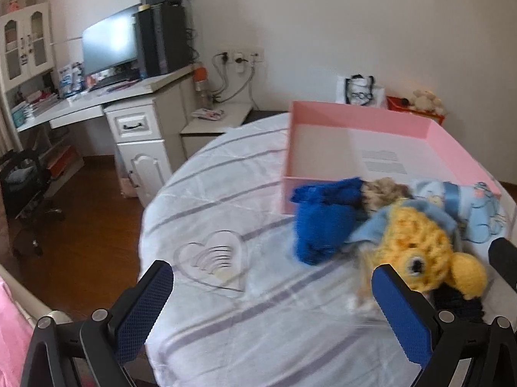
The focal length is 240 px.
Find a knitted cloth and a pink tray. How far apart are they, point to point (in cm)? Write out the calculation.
Knitted cloth: at (326, 211), depth ~ 19.7 cm
Pink tray: at (335, 140), depth ~ 38.1 cm
Offset across the image ~ 11.8 cm
Depth offset = 38.1 - 19.7 = 18.4 cm
Total distance = sqrt(offset across the image**2 + depth offset**2) = sqrt(11.8**2 + 18.4**2) = 21.9 cm
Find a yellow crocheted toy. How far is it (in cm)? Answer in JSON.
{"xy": [415, 246], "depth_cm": 15.1}
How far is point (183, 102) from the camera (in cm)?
116.5
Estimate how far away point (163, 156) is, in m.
1.158
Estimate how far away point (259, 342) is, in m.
0.156
